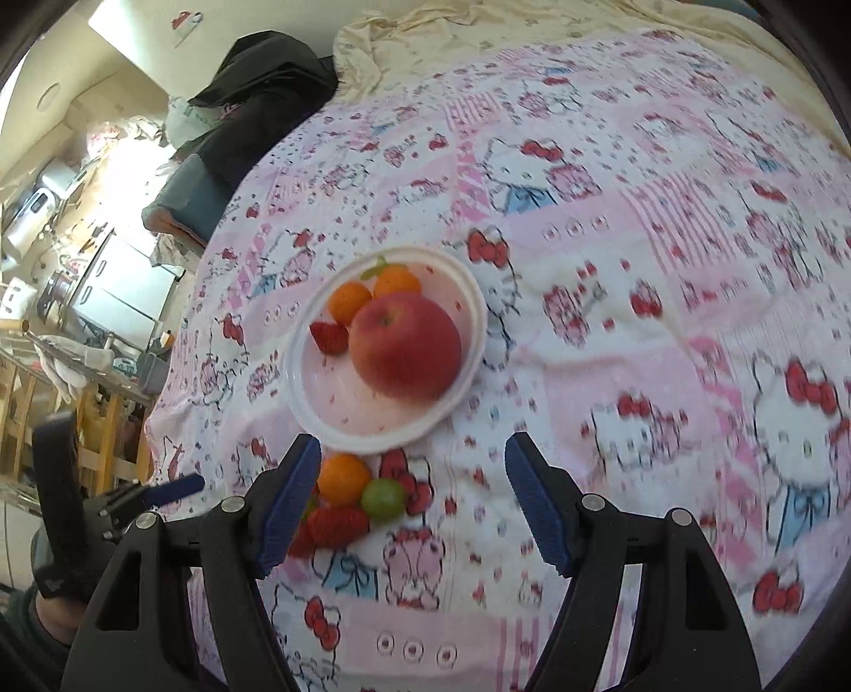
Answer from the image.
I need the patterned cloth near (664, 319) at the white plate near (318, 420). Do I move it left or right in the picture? left
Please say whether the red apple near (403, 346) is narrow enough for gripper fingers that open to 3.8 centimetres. no
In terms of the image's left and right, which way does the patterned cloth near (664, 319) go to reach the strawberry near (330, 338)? left
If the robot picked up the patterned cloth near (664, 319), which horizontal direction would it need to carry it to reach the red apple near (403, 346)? left
